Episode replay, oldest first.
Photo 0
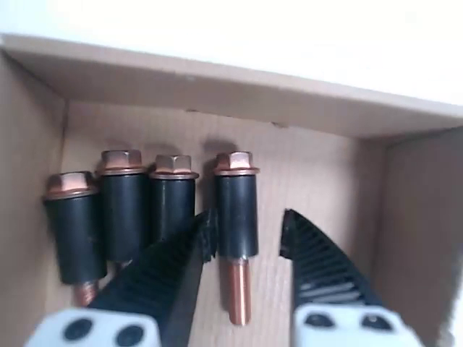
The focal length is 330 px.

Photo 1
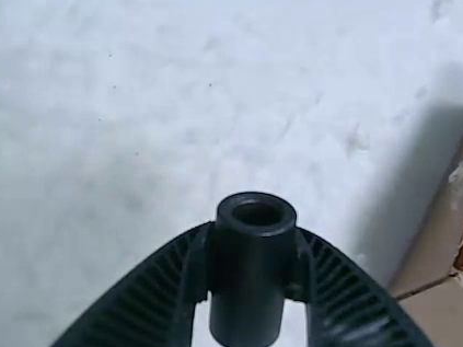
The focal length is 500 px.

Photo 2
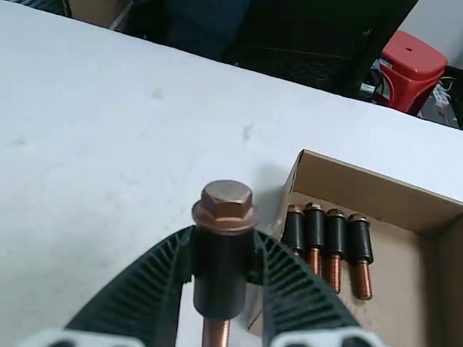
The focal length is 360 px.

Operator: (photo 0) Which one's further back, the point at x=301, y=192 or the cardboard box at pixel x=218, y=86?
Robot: The point at x=301, y=192.
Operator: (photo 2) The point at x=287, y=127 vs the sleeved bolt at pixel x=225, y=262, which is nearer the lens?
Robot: The sleeved bolt at pixel x=225, y=262.
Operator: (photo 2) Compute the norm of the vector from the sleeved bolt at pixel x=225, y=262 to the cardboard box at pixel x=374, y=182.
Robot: Around 23.5 centimetres.
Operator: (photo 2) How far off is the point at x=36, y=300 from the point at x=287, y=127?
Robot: Around 29.2 centimetres.
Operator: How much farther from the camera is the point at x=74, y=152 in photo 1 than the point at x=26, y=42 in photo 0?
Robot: 12.6 centimetres.
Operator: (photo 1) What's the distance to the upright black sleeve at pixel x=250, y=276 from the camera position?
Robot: Around 12.1 centimetres.
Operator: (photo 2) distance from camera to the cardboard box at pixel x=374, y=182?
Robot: Around 31.7 centimetres.
